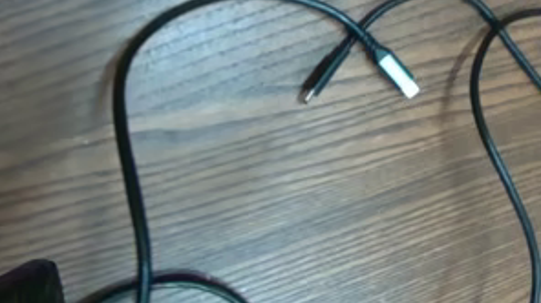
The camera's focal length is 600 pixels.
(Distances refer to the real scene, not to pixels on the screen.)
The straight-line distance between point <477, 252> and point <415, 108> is 9.8 cm.
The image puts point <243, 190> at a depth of 30.7 cm.
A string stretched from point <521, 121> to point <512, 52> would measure 4.3 cm.
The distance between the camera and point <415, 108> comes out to 32.3 cm.
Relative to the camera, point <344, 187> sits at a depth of 32.0 cm.
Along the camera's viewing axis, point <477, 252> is 34.7 cm out.
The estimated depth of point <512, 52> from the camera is 32.9 cm.
